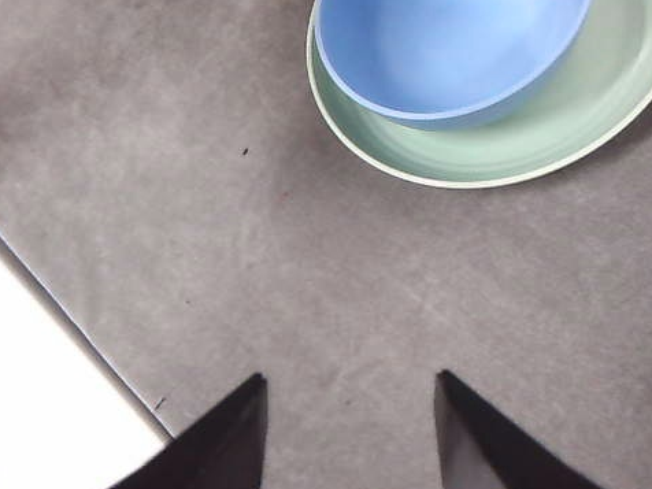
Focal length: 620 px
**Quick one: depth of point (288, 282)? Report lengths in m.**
0.351 metres.

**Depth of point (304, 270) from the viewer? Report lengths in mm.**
349 millimetres.

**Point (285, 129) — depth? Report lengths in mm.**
381 millimetres.

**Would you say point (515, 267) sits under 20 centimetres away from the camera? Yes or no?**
No.

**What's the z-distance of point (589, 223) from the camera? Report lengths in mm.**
298 millimetres.

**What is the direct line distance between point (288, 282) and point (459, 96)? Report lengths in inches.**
5.5 inches.

